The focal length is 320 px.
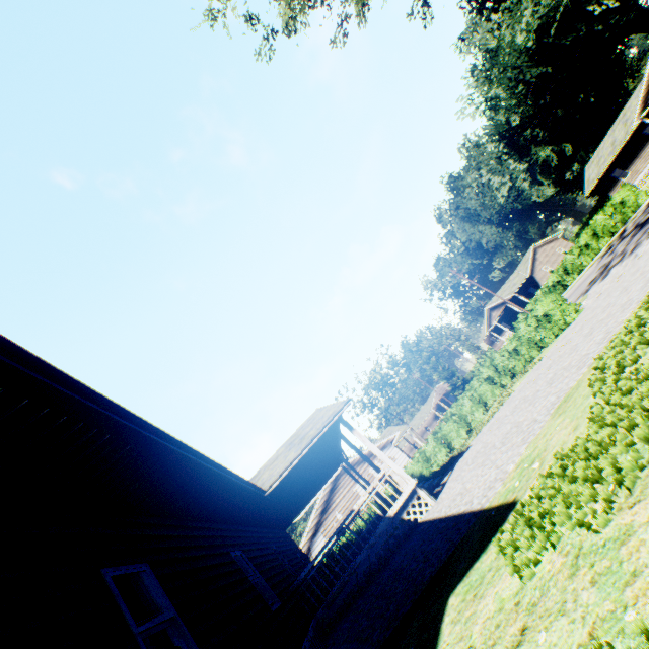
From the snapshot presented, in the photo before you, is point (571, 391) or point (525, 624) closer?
point (525, 624)

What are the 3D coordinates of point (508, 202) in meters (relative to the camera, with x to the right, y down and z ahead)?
(40.23, -26.71, 70.94)

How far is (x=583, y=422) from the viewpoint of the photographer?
424 centimetres

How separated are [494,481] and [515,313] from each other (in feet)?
187

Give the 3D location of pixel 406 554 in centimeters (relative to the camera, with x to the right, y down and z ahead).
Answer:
(209, 587, 830)

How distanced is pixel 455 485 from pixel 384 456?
2.52 m

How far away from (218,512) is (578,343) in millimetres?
12350

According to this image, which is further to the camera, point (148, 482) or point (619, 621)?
point (148, 482)

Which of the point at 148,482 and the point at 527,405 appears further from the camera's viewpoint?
the point at 527,405

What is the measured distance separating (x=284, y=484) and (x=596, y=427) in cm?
1103

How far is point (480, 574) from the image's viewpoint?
3.81 meters

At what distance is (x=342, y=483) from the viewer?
25.8 m

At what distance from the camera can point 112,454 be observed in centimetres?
418

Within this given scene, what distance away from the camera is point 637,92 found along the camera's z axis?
118 feet

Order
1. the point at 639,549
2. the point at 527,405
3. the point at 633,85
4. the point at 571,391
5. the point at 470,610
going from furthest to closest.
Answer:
the point at 633,85 → the point at 527,405 → the point at 571,391 → the point at 470,610 → the point at 639,549

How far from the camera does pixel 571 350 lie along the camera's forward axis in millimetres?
11039

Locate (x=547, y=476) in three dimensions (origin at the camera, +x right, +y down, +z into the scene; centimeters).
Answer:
(267, 182, 389)

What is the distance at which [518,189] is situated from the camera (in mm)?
79062

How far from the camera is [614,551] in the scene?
2.22 m

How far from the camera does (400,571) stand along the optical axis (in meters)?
7.38

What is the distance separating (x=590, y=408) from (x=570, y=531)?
1901mm

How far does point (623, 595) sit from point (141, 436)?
4738 millimetres

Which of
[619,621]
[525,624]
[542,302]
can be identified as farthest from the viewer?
[542,302]
